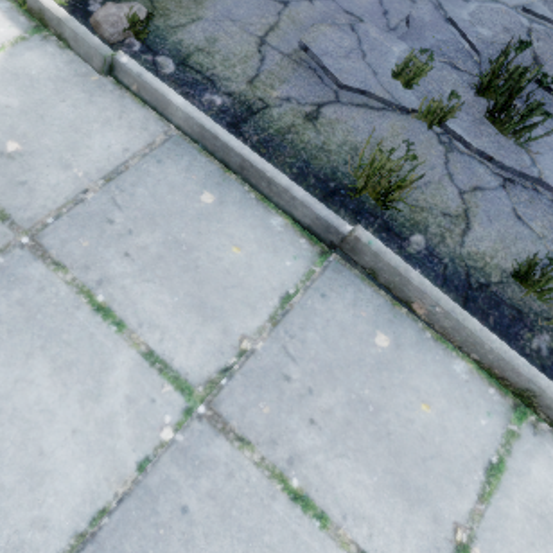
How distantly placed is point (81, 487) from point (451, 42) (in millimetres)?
3587

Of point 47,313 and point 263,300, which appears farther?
point 263,300

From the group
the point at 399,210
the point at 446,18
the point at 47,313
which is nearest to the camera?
the point at 47,313

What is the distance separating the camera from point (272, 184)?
274cm

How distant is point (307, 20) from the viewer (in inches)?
146

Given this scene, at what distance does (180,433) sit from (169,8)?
8.36ft

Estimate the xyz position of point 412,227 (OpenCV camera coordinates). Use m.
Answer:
(0.65, -0.27, 3.06)

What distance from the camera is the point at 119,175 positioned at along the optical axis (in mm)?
2608

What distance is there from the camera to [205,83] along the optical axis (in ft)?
10.2

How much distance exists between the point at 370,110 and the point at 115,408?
227cm

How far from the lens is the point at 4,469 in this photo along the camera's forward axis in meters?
1.88

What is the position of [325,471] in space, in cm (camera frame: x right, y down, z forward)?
(16, 70, 229)

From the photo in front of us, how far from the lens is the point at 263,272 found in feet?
8.59

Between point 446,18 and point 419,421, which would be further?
point 446,18

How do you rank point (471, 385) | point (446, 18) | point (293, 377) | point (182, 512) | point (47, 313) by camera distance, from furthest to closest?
point (446, 18)
point (471, 385)
point (293, 377)
point (47, 313)
point (182, 512)

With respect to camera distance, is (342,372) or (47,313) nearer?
(47,313)

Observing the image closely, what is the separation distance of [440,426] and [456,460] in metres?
0.13

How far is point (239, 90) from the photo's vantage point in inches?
124

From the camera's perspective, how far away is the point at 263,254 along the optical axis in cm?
267

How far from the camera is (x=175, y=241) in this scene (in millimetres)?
2537

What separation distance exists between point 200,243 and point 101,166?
61cm

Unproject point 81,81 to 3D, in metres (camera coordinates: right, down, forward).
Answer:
(-1.03, -1.03, 2.81)

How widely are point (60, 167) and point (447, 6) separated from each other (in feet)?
10.6
